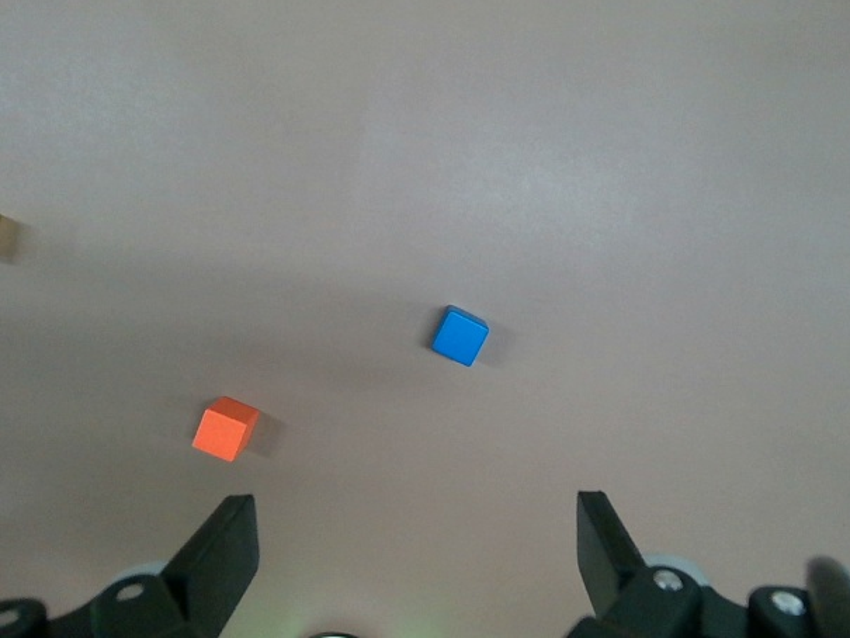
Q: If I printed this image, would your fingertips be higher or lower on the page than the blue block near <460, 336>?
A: In the image, the fingertips appear lower than the blue block near <460, 336>.
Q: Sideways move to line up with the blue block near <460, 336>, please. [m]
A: 0.023 metres to the right or so.
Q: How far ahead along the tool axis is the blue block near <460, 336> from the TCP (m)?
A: 0.445 metres forward.
